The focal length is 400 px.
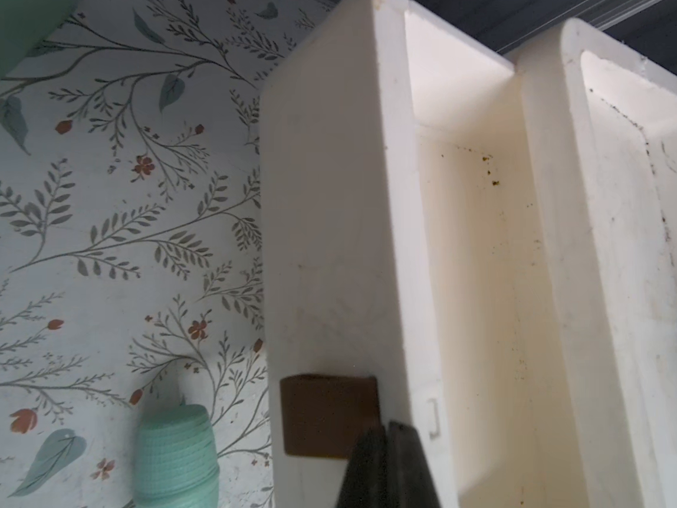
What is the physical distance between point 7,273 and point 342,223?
0.221 m

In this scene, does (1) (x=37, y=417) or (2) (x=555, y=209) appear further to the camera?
(1) (x=37, y=417)

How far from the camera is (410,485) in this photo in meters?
0.076

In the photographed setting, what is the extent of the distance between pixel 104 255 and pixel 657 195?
374 millimetres

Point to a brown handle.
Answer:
(327, 415)

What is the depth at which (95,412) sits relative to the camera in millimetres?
258

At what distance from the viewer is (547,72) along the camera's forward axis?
151mm

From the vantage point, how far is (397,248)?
0.330 feet

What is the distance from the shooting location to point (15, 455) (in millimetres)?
235

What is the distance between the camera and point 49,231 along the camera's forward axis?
9.98 inches

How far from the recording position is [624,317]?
0.462 ft

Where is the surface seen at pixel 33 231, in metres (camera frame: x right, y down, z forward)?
(-0.174, -0.014, 0.249)

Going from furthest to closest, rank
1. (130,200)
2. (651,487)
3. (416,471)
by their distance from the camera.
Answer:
1. (130,200)
2. (651,487)
3. (416,471)

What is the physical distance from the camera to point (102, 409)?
260 mm

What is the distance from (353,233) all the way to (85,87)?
25.4 cm

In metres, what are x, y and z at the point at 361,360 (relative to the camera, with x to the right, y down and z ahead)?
(0.007, 0.026, 0.108)

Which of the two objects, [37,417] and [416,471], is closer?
[416,471]

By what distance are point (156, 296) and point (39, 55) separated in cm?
15.8
